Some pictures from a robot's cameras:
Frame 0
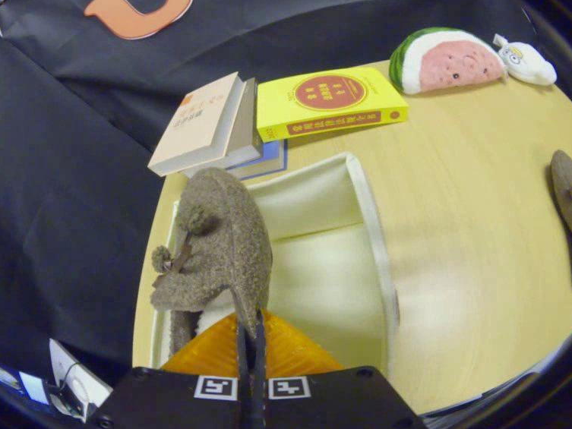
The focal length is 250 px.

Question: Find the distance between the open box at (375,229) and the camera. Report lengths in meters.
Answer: roughly 0.154m

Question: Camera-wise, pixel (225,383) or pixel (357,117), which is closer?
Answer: pixel (225,383)

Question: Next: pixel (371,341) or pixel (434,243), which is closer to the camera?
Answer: pixel (371,341)

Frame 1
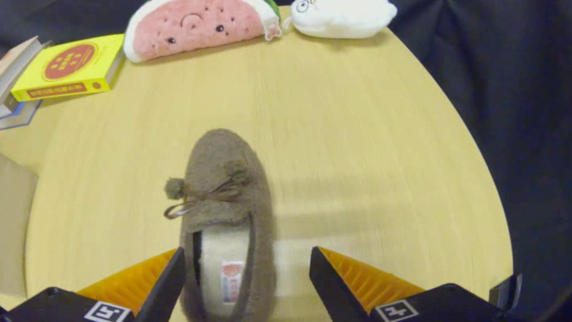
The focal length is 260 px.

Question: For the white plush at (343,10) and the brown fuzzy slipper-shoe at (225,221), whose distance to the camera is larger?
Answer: the white plush

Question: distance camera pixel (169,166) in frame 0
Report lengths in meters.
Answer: roughly 0.402m

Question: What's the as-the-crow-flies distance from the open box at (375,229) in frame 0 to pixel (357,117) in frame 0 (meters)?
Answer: roughly 0.302m

